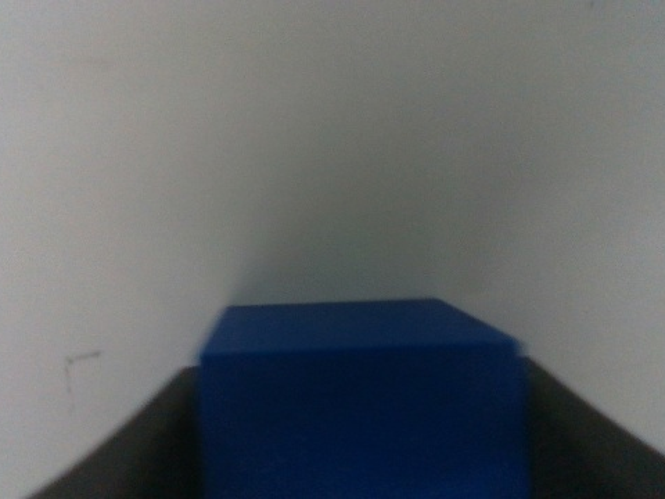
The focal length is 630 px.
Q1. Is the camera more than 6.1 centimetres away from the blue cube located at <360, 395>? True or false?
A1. True.

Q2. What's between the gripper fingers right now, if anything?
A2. a blue block

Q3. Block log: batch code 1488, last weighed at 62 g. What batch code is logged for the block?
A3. The block's batch code is 1488.

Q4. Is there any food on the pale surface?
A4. No, there's no food on it.

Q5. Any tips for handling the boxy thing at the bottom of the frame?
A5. grip its flat sides, lower it gently

